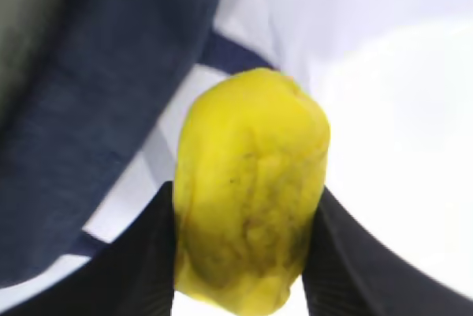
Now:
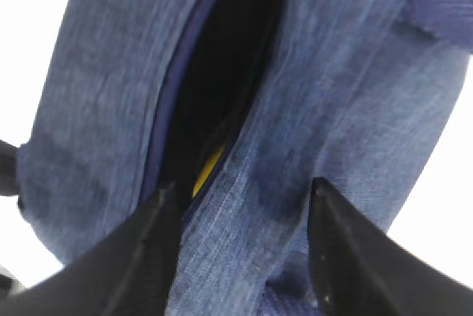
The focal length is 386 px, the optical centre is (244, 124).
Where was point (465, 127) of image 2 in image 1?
out of view
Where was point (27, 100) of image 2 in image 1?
out of view
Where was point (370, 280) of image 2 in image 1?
on the gripper
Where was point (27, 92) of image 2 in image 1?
out of view
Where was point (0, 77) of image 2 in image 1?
out of view
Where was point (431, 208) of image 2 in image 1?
out of view
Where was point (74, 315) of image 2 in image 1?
on the gripper
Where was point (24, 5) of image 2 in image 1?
out of view
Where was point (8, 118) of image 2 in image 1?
out of view
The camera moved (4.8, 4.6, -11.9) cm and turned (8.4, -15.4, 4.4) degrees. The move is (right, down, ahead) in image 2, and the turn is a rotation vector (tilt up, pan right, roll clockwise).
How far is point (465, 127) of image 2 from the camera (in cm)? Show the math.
Match in image 1: out of view, so can't triangulate
Estimated depth ≈ 25.9 cm
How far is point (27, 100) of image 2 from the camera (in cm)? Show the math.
Match in image 1: out of view, so can't triangulate
Estimated depth ≈ 46.6 cm
